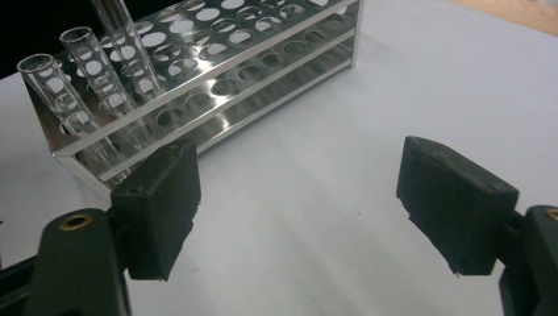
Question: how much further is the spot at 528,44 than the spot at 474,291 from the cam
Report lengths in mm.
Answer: 120 millimeters behind.

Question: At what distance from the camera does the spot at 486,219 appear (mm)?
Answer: 71 millimeters, roughly.

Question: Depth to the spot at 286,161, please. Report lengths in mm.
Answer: About 223 millimeters from the camera.

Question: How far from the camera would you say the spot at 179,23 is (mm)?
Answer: The spot at 179,23 sits about 217 millimeters away.

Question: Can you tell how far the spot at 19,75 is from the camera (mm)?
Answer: Approximately 325 millimeters.

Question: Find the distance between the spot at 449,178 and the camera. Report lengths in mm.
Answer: The depth is 78 millimeters.

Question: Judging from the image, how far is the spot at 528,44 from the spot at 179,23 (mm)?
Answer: About 326 millimeters apart.

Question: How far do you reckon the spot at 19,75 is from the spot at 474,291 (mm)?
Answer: I get 470 millimeters.

